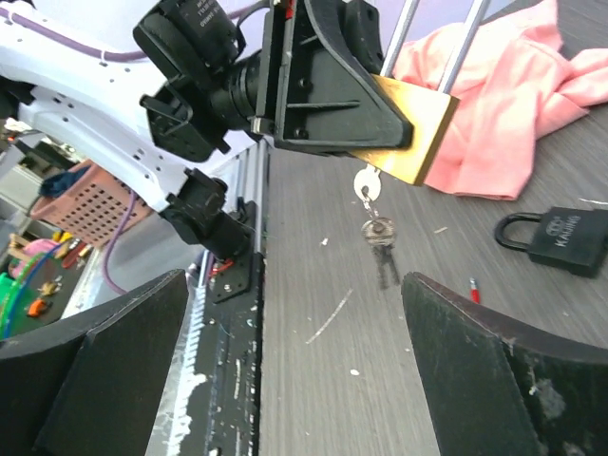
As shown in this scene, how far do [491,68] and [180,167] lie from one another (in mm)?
401

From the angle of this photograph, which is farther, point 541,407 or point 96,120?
point 96,120

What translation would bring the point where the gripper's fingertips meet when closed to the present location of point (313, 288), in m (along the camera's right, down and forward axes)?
(0.021, 0.052, 0.317)

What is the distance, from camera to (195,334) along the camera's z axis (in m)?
0.542

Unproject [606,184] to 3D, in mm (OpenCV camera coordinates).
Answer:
(279, -43, 335)

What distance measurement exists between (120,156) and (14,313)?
957 mm

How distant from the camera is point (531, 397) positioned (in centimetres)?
6.8

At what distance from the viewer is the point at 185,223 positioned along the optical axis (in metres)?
0.512

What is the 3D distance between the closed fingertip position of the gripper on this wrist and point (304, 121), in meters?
0.119

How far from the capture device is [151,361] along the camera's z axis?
0.115 meters

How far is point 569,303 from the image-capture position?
0.295 m

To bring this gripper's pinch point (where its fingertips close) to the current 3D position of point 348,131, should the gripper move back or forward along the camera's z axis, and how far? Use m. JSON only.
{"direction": "forward", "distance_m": 0.056}

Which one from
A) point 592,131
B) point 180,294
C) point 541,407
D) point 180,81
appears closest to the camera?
point 541,407

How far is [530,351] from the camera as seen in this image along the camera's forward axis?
0.068 m

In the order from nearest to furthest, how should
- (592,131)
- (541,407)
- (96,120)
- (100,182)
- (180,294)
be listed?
(541,407) → (180,294) → (592,131) → (96,120) → (100,182)

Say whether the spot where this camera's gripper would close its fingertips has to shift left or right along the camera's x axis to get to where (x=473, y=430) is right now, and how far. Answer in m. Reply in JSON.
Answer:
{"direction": "right", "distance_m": 0.045}

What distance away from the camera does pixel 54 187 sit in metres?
0.937

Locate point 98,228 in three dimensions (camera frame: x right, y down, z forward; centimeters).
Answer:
(-51.7, -1.0, 95.5)

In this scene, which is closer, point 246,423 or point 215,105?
point 215,105

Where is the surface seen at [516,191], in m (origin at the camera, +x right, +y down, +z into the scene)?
(0.218, -0.041, 0.371)

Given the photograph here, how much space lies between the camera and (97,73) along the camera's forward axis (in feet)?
1.119

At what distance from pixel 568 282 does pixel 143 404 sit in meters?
0.332

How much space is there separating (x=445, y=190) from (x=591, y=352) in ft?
1.293

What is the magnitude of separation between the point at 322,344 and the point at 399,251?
0.135 metres

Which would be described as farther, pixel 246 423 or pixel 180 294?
pixel 246 423

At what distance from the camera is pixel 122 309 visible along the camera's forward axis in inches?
3.92

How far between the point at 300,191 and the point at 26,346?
556 millimetres
